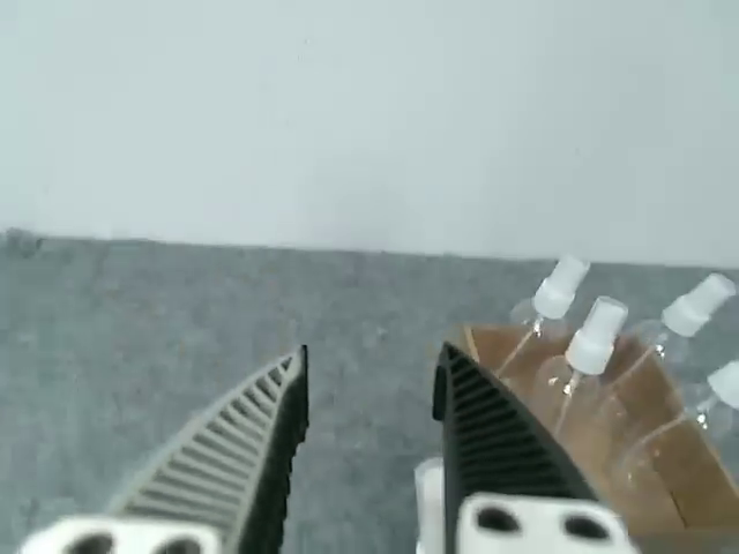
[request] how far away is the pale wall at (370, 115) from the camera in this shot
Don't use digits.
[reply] forty-three centimetres
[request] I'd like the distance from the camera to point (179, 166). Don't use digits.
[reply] forty-two centimetres
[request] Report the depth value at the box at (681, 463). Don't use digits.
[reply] thirty-four centimetres
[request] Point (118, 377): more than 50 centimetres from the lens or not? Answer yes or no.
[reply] no
